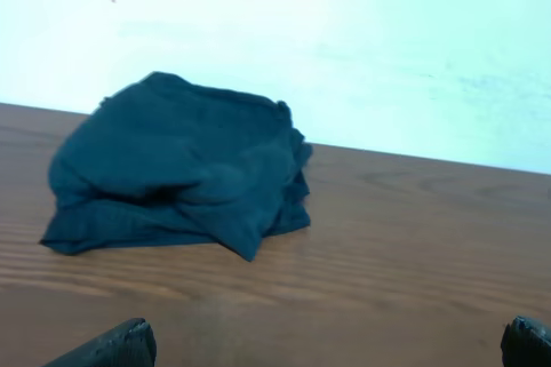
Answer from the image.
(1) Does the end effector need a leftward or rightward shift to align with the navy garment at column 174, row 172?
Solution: Left
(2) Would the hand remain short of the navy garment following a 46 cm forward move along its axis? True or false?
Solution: False
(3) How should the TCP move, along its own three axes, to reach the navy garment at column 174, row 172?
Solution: Left 14.1 cm, then down 4.6 cm, then forward 24.2 cm
